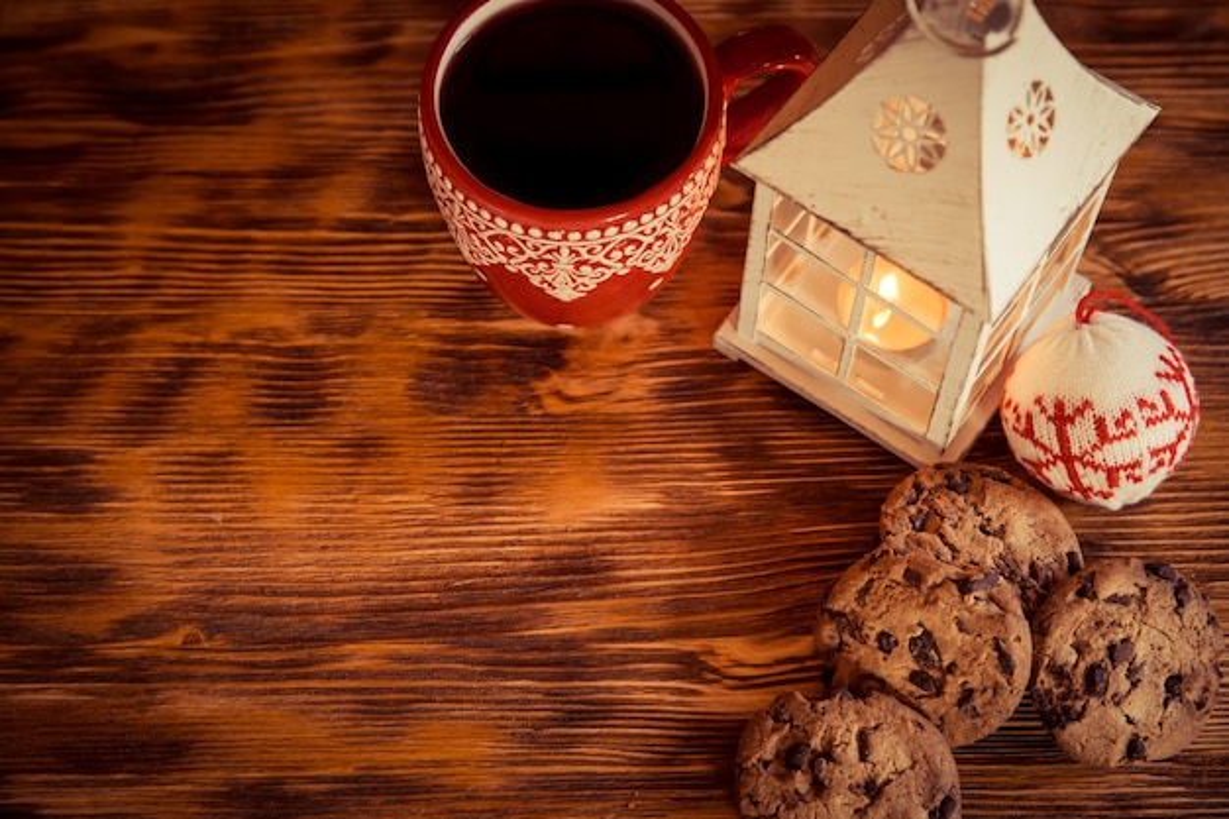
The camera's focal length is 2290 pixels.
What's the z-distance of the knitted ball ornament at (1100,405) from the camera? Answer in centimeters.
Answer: Approximately 75.6 centimeters.
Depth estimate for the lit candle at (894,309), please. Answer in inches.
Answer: Approximately 29.4 inches.
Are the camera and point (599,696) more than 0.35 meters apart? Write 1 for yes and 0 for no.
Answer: 1
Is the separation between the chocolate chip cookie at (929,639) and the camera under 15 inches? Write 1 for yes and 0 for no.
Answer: 0
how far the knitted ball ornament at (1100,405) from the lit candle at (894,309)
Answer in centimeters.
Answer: Approximately 7.7 centimeters.
